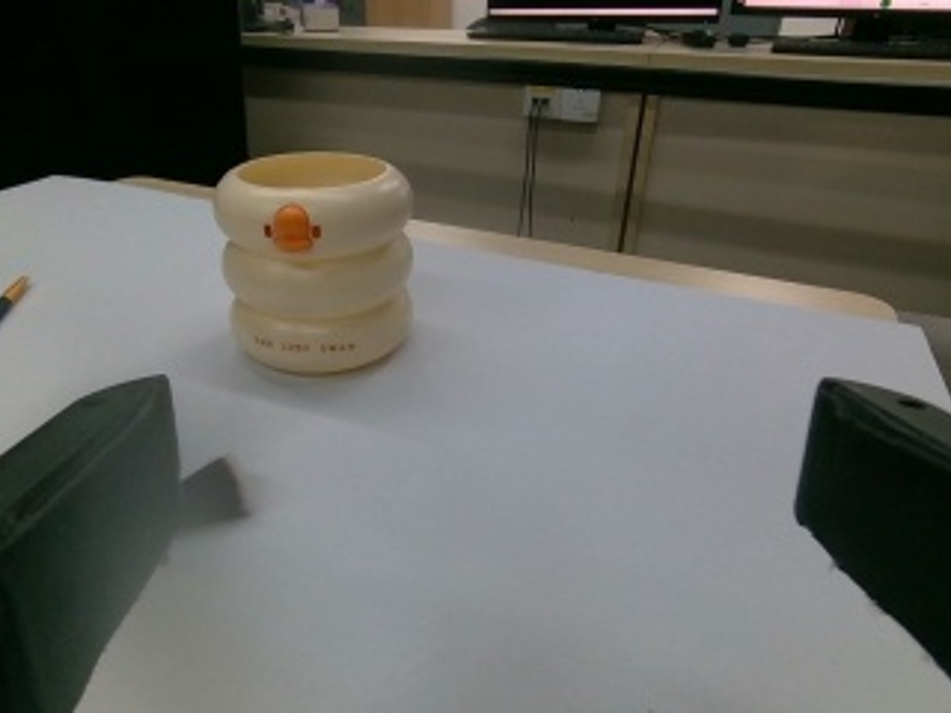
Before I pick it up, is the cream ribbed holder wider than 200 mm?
No
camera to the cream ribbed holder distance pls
Its depth is about 298 mm.
